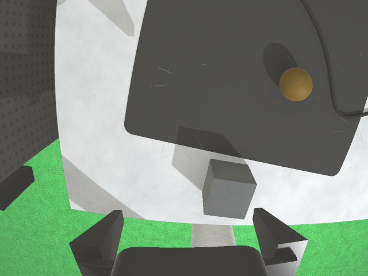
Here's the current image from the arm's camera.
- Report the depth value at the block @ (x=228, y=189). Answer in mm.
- Approximately 266 mm.
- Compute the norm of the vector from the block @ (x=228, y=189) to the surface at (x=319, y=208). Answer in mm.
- I'd say 194 mm.
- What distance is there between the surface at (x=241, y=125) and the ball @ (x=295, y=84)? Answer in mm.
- Somewhere around 87 mm.
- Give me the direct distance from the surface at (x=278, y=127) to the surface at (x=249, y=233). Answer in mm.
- Best guess: 1455 mm.
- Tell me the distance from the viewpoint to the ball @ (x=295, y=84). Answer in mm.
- It's about 236 mm away.
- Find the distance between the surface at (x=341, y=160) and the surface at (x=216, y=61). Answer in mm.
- Best guess: 236 mm.
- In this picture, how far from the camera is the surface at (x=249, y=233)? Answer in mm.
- It's about 1534 mm away.
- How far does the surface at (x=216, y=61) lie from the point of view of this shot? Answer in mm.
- Looks like 268 mm.
